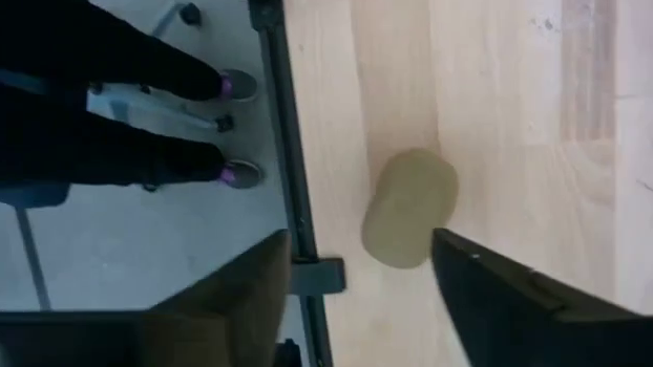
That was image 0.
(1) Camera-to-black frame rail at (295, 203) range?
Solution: 9.9 inches
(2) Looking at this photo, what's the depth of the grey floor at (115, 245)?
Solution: 53.6 inches
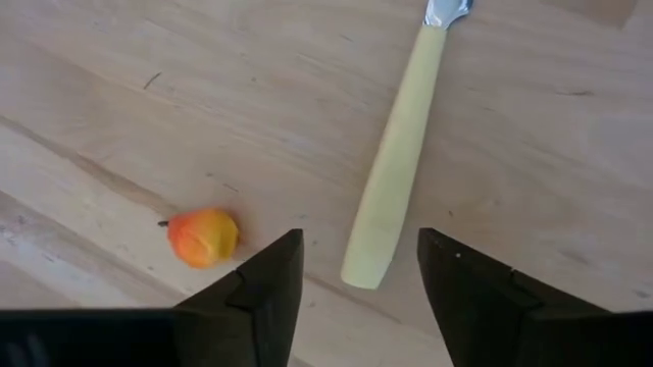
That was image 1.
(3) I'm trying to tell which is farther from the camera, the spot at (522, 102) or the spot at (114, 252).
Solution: The spot at (114, 252)
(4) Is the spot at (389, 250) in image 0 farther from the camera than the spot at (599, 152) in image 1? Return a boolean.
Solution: True
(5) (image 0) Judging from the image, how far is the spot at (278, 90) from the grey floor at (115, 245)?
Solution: 56.3 inches
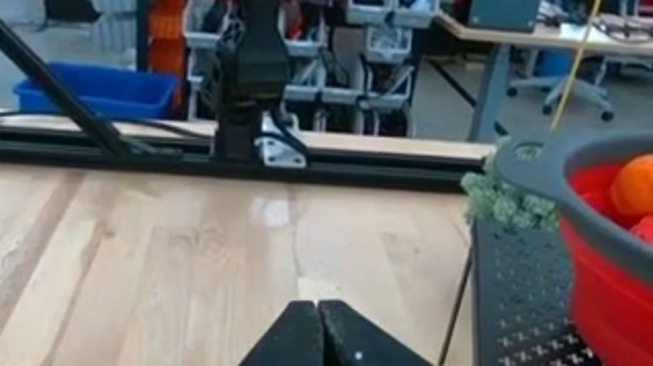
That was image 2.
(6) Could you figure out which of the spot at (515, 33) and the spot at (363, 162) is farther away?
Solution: The spot at (515, 33)
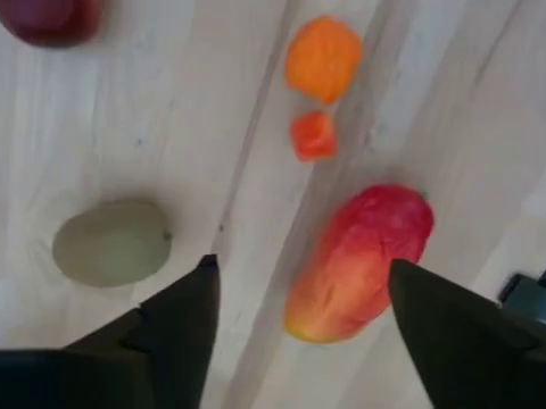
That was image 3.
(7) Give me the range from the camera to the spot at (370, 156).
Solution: 9.1 inches
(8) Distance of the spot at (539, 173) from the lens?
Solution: 9.1 inches
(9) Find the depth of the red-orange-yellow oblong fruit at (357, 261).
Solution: 8.1 inches
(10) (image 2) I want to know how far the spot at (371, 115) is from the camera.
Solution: 100.5 inches
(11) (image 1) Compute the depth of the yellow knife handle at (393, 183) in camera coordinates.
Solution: 5.3 inches
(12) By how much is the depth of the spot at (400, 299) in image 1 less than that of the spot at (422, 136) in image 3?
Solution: 3.0 inches
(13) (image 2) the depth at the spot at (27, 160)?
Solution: 29.6 inches
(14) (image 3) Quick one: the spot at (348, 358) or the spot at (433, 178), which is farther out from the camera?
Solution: The spot at (348, 358)
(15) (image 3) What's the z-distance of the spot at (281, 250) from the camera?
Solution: 10.1 inches
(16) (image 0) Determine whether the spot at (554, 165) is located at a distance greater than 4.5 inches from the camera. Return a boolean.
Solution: True
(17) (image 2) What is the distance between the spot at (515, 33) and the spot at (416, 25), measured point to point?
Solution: 13.1 inches
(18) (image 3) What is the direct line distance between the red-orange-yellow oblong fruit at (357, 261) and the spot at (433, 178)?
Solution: 3.1 inches
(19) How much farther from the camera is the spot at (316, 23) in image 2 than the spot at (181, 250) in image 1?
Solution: 89.5 inches
